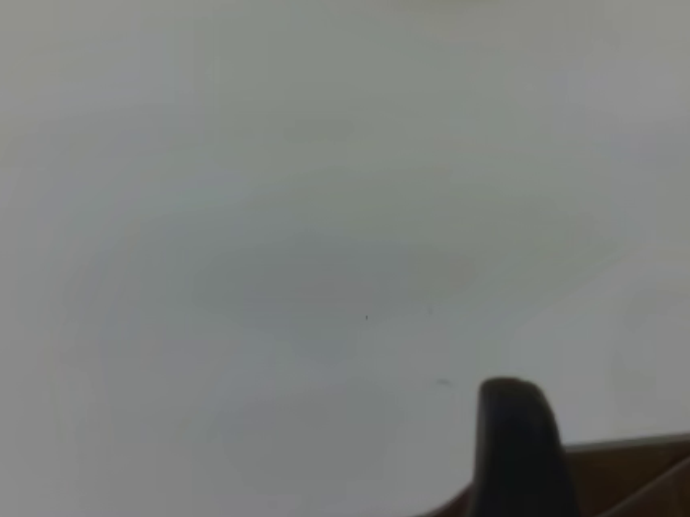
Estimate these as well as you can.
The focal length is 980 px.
<question>I'd like the distance from the camera to the point at (118, 474).
A. 26.7 centimetres
B. 47.2 centimetres
C. 146.8 centimetres
D. 83.2 centimetres</question>
<answer>B</answer>
<question>The point at (550, 358) closer than 21 centimetres to the lens?
A. No
B. Yes</question>
<answer>A</answer>
<question>Estimate how far from the lens the point at (66, 472) is.
A. 24.9 centimetres
B. 47.3 centimetres</question>
<answer>B</answer>
<question>What's the camera depth reading for the point at (58, 424)?
A. 26.6 centimetres
B. 48.1 centimetres
C. 87.0 centimetres</question>
<answer>B</answer>
<question>Can you tell how far the point at (211, 208) is from the camera?
A. 52.3 centimetres
B. 82.0 centimetres</question>
<answer>A</answer>
<question>Looking at this photo, what's the depth of the point at (279, 345)?
A. 93.5 centimetres
B. 49.4 centimetres</question>
<answer>B</answer>
<question>Tell me the distance from the viewpoint to the point at (253, 128).
A. 54.1 centimetres
B. 34.7 centimetres</question>
<answer>A</answer>
